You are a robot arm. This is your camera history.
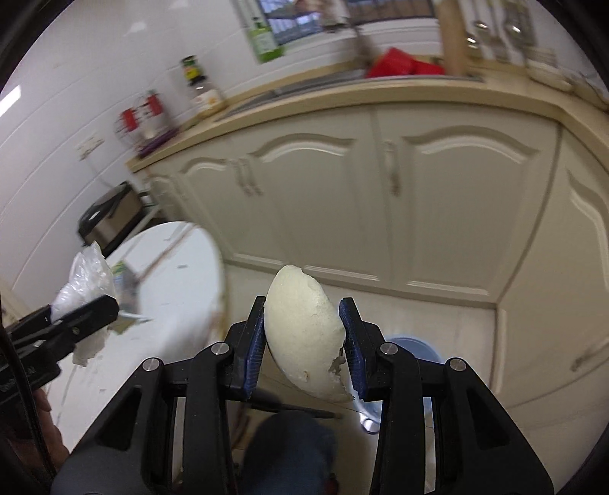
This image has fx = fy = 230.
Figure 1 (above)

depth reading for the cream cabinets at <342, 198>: 644 mm.
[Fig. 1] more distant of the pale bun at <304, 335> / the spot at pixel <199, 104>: The spot at pixel <199, 104>.
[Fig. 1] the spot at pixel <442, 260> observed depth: 652 mm.
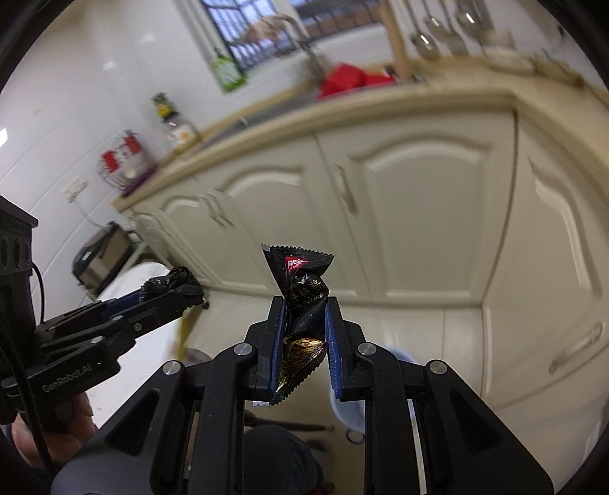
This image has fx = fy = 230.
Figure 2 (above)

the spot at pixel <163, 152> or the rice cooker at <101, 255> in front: The rice cooker at <101, 255>.
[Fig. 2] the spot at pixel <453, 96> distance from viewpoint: 296 mm.
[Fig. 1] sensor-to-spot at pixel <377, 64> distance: 477 mm.
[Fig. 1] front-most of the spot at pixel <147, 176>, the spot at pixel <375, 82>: The spot at pixel <375, 82>.
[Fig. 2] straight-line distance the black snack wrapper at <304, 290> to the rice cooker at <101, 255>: 1144 mm.
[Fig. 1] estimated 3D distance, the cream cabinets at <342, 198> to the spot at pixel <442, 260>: 373 mm.
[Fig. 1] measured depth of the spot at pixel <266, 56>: 873 mm.
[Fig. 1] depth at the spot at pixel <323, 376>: 83 mm.
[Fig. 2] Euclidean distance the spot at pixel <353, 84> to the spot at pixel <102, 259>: 1200 mm.
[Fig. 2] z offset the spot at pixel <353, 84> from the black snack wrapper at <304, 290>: 367 mm.
